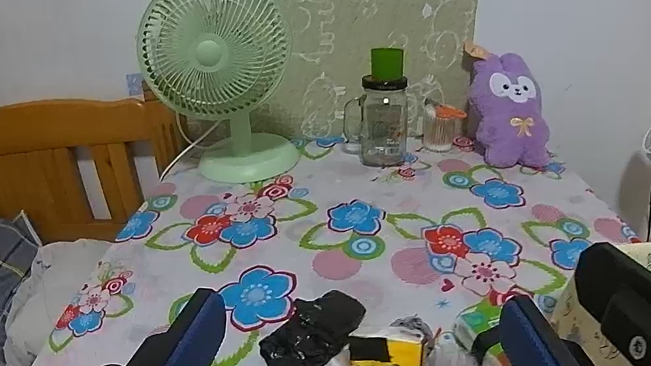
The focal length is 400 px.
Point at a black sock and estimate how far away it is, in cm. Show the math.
Location: (313, 333)
Endpoints: (289, 315), (337, 355)
Size in the image = √((337 − 289)² + (355 − 315)²) = 62 px
Physical size ≈ 5.0 cm
Depth = focal length × physical size ÷ size in the image = 400 × 5.0 ÷ 62 = 32.3 cm
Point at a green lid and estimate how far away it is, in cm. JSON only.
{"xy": [387, 65], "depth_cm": 58.9}
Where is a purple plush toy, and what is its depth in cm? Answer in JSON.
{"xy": [512, 111], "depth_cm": 63.5}
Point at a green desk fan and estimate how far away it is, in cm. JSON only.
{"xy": [218, 75], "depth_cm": 48.4}
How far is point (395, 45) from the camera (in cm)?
70.0
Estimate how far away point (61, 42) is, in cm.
63.1
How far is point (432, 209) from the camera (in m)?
0.533
